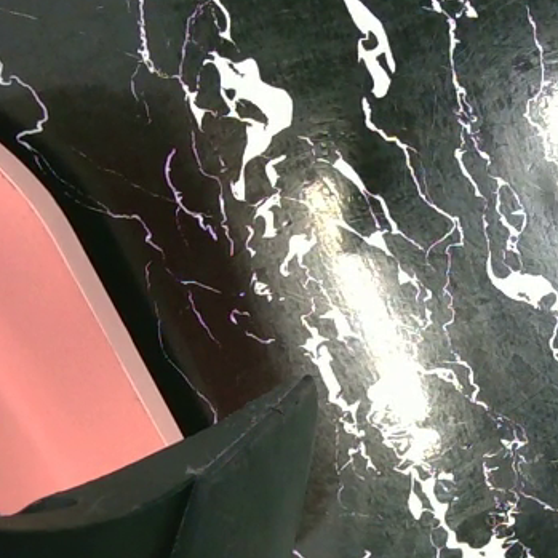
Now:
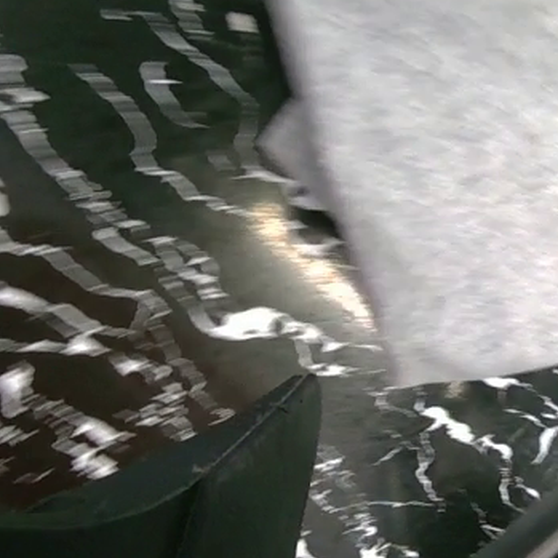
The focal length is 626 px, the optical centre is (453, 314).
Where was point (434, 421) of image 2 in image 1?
out of view
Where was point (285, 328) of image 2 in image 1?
[554, 306]
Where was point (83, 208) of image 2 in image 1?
[455, 124]
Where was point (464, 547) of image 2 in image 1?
out of view
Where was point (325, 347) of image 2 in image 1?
out of view
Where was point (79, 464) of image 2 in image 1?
[306, 345]
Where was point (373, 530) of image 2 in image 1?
[512, 521]
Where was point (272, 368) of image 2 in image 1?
[521, 335]
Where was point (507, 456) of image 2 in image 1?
out of view
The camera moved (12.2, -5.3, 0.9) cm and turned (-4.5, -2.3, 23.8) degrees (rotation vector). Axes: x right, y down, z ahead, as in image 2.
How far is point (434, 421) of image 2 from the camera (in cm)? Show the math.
Same point in image 1: out of view, so can't triangulate
Depth ~ 30.7 cm
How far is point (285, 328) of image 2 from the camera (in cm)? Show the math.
Same point in image 1: (554, 306)
Lens distortion: small
Without the rotation = (554, 306) rotated by (4.5, 2.3, -23.8) degrees = (558, 212)
Parallax in x = 558 - 285 = 273 px
Pixels from centre = 558 - 453 = 105 px
Depth = (focal length * move right - pixels from centre * move ahead) / parallax = (626 * 12.2 - 105 * 0.9) / 273 = (7637.2 - 94.5) / 273 = 7542.7 / 273 = 27.6 cm
